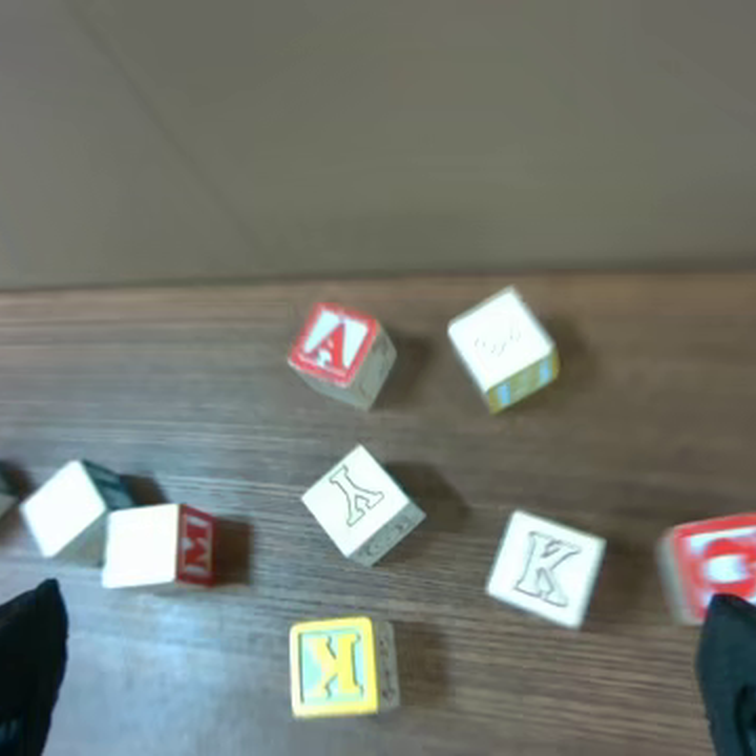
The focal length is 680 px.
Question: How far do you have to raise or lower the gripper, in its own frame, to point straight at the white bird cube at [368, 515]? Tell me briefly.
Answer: Move 0.074 metres down.

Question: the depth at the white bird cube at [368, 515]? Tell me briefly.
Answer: 0.242 metres from the camera.

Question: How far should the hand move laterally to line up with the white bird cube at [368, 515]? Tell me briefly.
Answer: For the white bird cube at [368, 515]: 0.006 metres left.

